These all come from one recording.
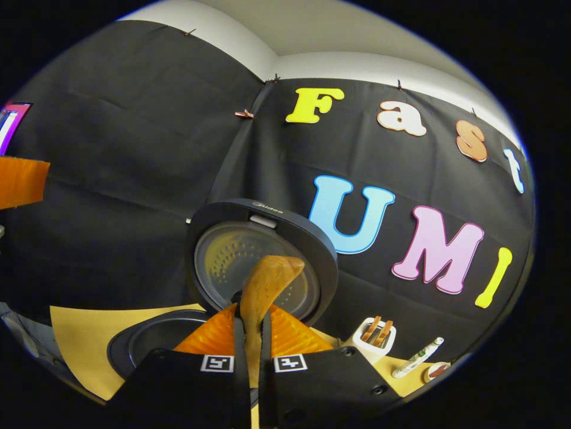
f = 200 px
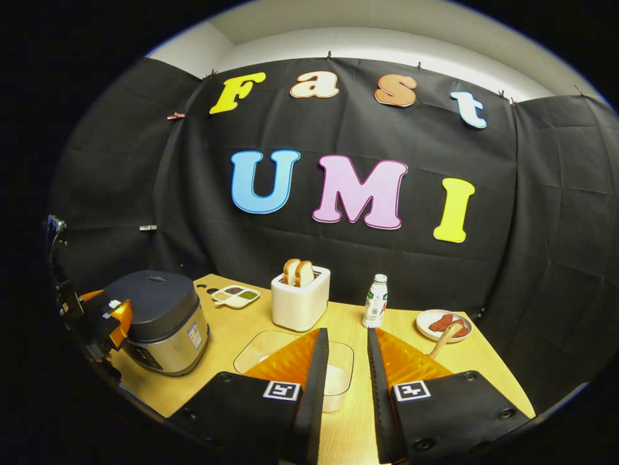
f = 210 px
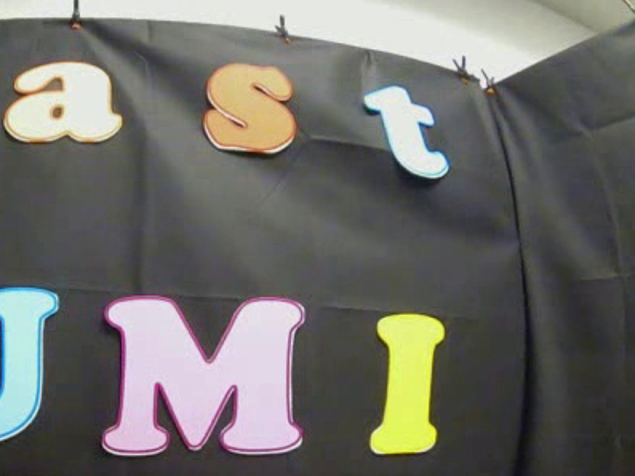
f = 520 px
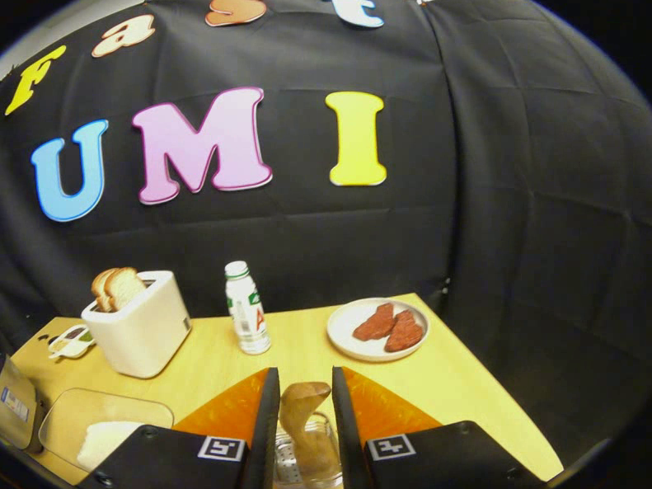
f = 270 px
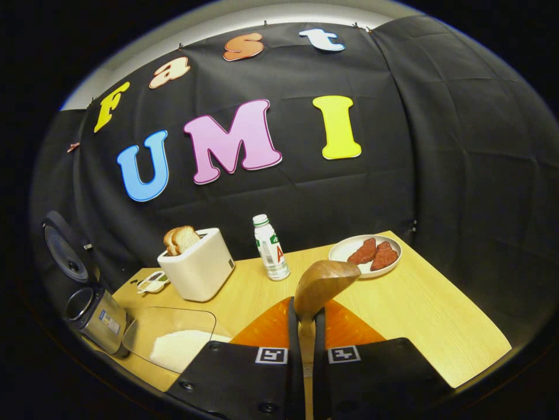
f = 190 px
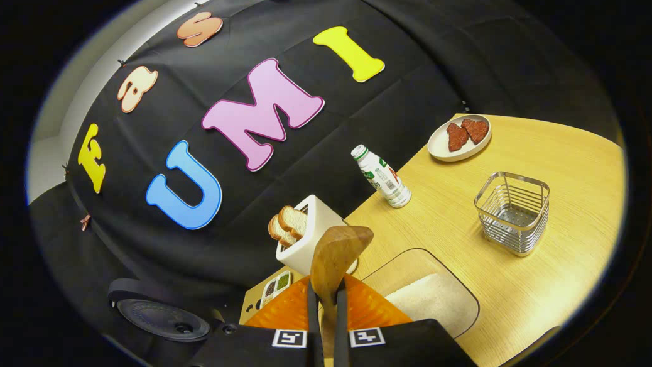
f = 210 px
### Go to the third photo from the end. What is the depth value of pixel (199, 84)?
Along the camera's viewing axis, pixel (199, 84) is 50.5 cm out.

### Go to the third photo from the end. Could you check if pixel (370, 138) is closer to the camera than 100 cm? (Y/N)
Y

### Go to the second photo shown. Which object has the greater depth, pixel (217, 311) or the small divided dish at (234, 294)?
Of pixel (217, 311) and the small divided dish at (234, 294), the one farther from the camera is the small divided dish at (234, 294).

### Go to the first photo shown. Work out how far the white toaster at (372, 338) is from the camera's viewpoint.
The white toaster at (372, 338) has a depth from the camera of 36.3 cm.

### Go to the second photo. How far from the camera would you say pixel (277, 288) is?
The distance between the camera and pixel (277, 288) comes out to 53.5 cm.

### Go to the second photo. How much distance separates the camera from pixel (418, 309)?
Seen from the camera, pixel (418, 309) lies at a depth of 75.0 cm.

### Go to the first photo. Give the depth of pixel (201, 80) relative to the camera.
The depth of pixel (201, 80) is 73.2 cm.

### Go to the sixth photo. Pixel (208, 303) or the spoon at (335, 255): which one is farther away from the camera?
Between pixel (208, 303) and the spoon at (335, 255), the greater distance from the camera belongs to pixel (208, 303).

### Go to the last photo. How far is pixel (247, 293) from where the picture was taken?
The photo places pixel (247, 293) at a depth of 66.5 cm.

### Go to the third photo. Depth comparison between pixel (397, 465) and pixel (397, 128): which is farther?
Of pixel (397, 465) and pixel (397, 128), the one with the larger depth is pixel (397, 128).

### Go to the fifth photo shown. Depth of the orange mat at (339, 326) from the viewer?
The estimated depth of the orange mat at (339, 326) from the camera is 8.5 cm.

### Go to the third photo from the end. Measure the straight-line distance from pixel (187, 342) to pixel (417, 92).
A straight line from pixel (187, 342) to pixel (417, 92) would be 99.9 cm long.

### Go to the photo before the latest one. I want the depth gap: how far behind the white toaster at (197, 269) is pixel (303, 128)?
Pixel (303, 128) is more remote from the camera than the white toaster at (197, 269) by 20.6 cm.

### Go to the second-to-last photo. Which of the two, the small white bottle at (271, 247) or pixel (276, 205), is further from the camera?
Comparing pixel (276, 205) and the small white bottle at (271, 247), the more distant object is pixel (276, 205).

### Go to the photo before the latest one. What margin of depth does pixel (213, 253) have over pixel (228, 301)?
Depth-wise, pixel (213, 253) exceeds pixel (228, 301) by 8.3 cm.

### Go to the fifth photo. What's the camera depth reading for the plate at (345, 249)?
The scene depth at the plate at (345, 249) is 50.3 cm.

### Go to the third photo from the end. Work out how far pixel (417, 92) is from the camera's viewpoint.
Measured from the camera, pixel (417, 92) is 66.0 cm away.

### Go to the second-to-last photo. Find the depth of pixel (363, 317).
The photo places pixel (363, 317) at a depth of 25.5 cm.

